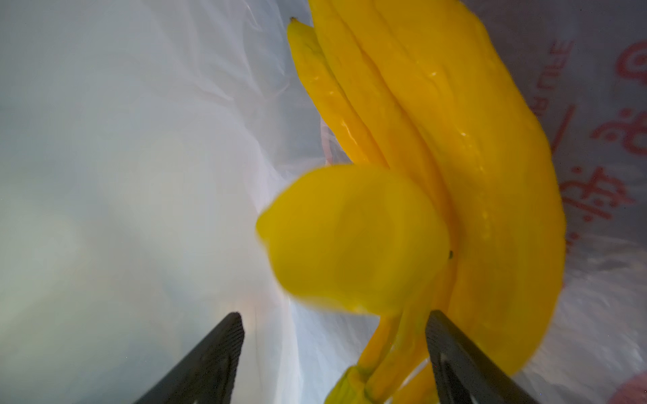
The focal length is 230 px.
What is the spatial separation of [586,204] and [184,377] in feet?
0.496

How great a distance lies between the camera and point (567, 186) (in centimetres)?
9.1

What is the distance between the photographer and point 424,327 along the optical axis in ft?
0.328

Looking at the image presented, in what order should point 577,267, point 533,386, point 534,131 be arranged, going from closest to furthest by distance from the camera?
point 534,131 < point 577,267 < point 533,386

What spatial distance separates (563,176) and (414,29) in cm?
8.1

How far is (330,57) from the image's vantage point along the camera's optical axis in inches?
4.03

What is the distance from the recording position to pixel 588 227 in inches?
3.54

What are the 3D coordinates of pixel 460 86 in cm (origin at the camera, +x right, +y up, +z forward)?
(4.5, 3.5, 7.5)

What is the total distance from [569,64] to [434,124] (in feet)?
0.165

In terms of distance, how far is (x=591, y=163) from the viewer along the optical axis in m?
0.083

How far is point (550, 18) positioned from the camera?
8.0 centimetres

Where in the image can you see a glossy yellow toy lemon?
(353, 237)

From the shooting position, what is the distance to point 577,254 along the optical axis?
9.5 cm

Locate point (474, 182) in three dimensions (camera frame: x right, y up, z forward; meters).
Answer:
(0.053, 0.006, 0.080)

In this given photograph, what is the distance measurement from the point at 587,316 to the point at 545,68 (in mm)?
101

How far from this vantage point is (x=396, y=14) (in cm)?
8.0

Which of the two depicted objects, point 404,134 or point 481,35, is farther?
point 404,134

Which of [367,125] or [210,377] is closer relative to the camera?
[210,377]
